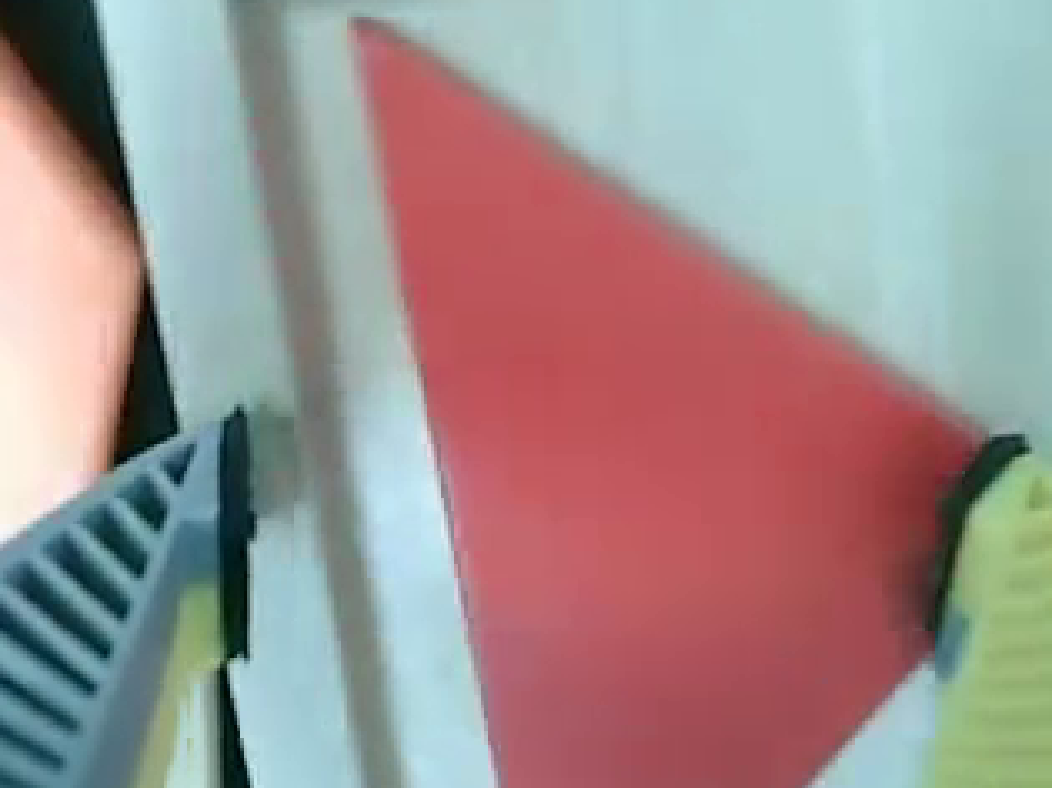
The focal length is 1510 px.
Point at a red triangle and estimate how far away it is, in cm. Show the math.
Location: (692, 489)
Opposite edges: (456, 533), (974, 434)
Span in the image = sqrt((974 - 456)^2 + (533 - 434)^2) = 527 px
Actual span: about 4.3 cm
Depth = focal length * actual span / span in the image = 1510 * 4.3 / 527 = 12.3 cm
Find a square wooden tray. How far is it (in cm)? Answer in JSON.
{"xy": [1003, 31], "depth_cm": 11.5}
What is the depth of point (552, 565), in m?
0.128
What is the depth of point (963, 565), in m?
0.117
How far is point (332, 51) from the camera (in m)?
0.117
